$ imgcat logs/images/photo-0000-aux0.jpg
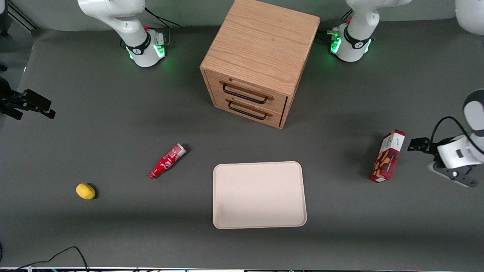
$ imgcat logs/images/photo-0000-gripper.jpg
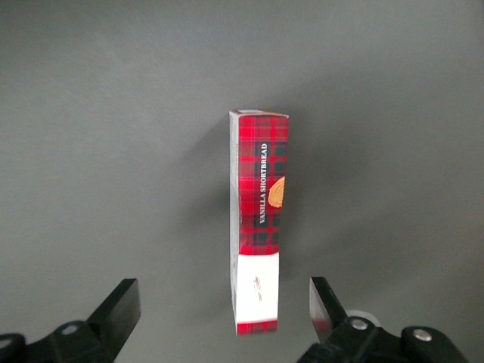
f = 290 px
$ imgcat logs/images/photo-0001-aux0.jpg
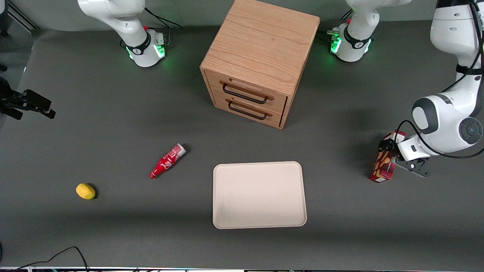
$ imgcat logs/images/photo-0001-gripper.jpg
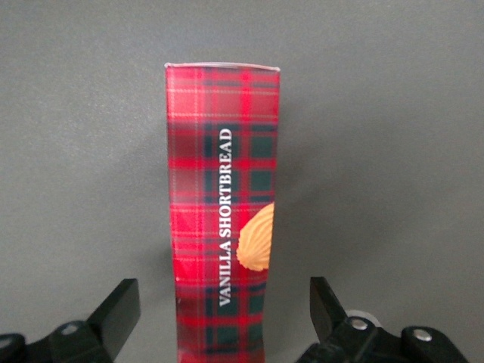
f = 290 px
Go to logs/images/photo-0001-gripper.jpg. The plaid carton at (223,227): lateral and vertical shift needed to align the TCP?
Right by 4 millimeters, up by 45 millimeters.

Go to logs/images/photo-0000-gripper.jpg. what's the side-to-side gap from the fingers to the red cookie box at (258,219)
Right by 25 millimeters.

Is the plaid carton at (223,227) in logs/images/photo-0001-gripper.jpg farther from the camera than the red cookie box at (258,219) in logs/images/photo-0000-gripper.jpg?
No.

